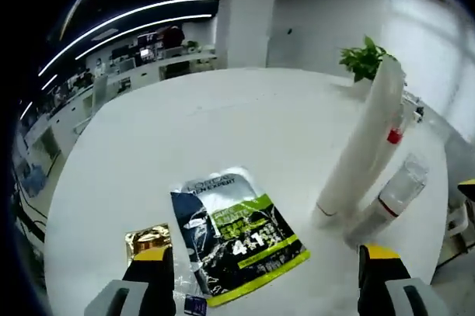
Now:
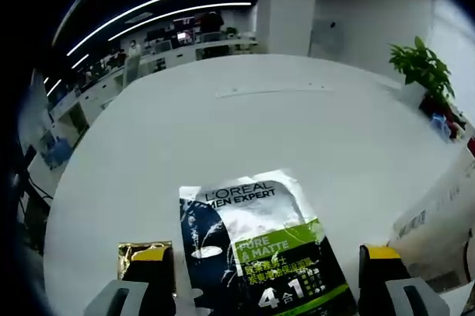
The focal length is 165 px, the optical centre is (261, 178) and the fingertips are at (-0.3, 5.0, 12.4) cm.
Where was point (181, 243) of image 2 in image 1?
[175, 220]
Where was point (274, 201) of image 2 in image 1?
[235, 186]
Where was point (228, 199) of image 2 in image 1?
[203, 188]
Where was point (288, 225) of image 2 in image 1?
[246, 199]
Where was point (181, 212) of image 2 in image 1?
[172, 200]
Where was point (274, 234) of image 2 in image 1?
[237, 205]
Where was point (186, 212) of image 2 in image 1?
[176, 200]
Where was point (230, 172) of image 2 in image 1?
[203, 171]
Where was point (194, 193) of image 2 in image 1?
[180, 188]
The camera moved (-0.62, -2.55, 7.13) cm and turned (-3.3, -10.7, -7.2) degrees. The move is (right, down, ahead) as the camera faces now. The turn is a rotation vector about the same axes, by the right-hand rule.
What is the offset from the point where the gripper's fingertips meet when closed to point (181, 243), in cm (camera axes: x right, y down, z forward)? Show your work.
In image 1: (175, 220)
Lens distortion: too large to triangulate
Estimated depth ≈ 12.3 cm
Right of the camera ≈ -7.0 cm
Down from the camera ≈ 5.7 cm
From the fingertips = (right, down, depth) - fingertips = (-7.0, 5.7, 12.3) - (-0.3, 5.0, 12.4) = (-6.7, 0.7, -0.1) cm
Between the fingers? no
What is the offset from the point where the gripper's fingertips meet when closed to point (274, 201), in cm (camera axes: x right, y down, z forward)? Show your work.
In image 1: (235, 186)
Lens distortion: small
Corrected for the turn = (235, 186) rotated by (3.3, 10.7, 7.2) degrees = (266, 175)
Disparity in y = 175 - 201 = -26 px
Pixels from centre = 175 - 178 = -3 px
Depth = (focal length * move down - pixels from centre * move ahead) / disparity = (165 * (-2.55) - (-3) * 7.13) / (-26) = (-420.75 - (-21.39)) / (-26) = -399.36 / (-26) = 15.4 cm
Right of the camera = (x - centre x) * depth / focal length = (274 - 261) * 15.4 / 165 = 1.2 cm
Down from the camera = (y - centre y) * depth / focal length = (201 - 178) * 15.4 / 165 = 2.1 cm
From the fingertips = (right, down, depth) - fingertips = (1.2, 2.1, 15.4) - (-0.3, 5.0, 12.4) = (1.5, -2.9, 3.0) cm
Between the fingers? no
